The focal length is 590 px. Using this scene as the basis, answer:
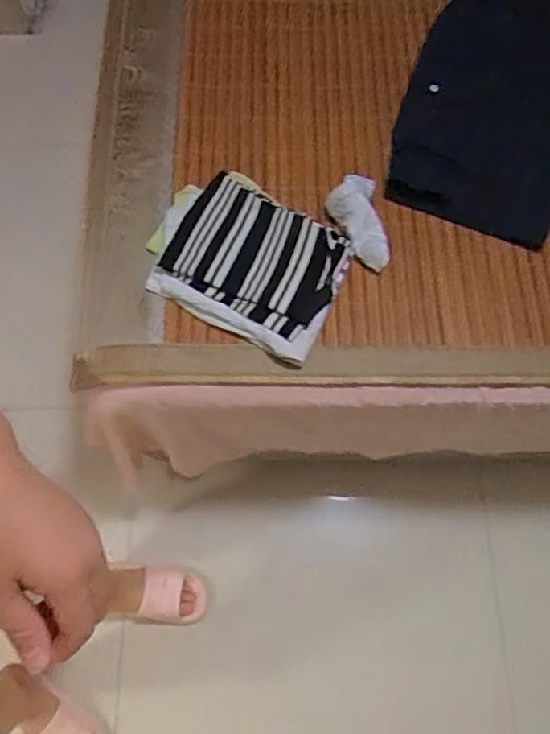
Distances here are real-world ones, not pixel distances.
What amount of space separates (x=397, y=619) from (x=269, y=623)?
0.942 feet

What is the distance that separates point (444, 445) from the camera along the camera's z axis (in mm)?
1128

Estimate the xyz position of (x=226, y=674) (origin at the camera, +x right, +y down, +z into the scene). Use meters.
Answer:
(-0.101, 0.638, 1.218)

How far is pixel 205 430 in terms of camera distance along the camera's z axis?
1.03 metres

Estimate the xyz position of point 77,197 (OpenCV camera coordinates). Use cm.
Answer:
(-44.8, -38.4, 133.0)

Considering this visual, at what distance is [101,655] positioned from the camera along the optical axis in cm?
118.0

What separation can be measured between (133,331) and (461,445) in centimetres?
64.8

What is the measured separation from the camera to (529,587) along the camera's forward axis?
1.31 meters

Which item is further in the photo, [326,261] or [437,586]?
[437,586]

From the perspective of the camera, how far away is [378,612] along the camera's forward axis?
130.8 cm

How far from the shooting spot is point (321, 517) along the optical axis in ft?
4.45

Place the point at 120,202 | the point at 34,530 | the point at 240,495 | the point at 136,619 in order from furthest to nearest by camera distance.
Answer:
the point at 240,495
the point at 136,619
the point at 120,202
the point at 34,530

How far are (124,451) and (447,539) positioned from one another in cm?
77.3

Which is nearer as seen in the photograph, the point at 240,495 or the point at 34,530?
the point at 34,530

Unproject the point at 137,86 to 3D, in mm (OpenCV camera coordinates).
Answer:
(-290, -593, 1239)

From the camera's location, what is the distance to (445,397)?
919mm

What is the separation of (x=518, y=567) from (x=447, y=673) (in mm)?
280

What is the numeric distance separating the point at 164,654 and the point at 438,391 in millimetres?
794

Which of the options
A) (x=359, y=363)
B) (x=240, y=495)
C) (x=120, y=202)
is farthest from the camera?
(x=240, y=495)

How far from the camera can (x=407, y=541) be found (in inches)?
53.47

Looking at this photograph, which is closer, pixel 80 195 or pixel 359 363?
pixel 359 363

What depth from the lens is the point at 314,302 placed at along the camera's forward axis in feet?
3.00

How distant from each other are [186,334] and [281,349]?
156mm
